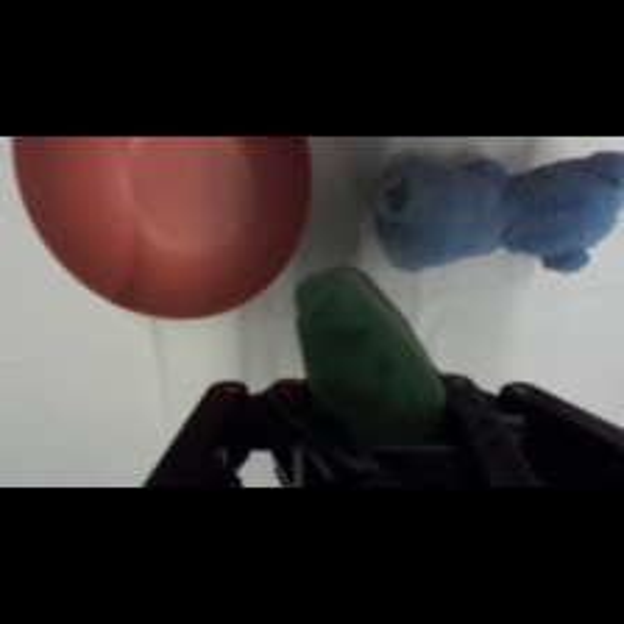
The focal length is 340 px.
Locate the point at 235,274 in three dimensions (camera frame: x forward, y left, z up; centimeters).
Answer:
(25.6, 5.9, 3.2)

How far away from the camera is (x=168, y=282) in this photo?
258mm

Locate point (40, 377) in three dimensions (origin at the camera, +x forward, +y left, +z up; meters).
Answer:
(0.307, 0.248, -0.056)

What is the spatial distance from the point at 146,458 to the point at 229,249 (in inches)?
9.17

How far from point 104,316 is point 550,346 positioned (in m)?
0.41

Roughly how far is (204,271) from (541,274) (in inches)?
11.41

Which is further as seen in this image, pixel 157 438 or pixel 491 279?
pixel 157 438

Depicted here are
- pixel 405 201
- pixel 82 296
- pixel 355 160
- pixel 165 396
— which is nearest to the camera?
pixel 405 201

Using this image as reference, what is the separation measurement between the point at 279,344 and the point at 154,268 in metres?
0.12

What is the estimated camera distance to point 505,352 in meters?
0.32

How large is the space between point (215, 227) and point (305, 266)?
78mm

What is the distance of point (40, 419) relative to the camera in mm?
320

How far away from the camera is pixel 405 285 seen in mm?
294

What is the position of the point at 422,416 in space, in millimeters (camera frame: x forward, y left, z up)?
(106, -34, -32)

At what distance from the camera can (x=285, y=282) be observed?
28.9cm

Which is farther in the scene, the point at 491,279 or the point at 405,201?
the point at 491,279

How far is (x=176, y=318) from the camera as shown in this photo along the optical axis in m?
0.23

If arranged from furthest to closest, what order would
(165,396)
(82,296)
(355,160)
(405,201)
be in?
(165,396), (82,296), (355,160), (405,201)

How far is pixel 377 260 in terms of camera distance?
0.940ft

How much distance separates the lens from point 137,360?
1.005 feet

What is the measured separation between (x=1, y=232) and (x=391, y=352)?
0.32m

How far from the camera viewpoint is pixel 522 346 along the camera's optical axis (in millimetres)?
319
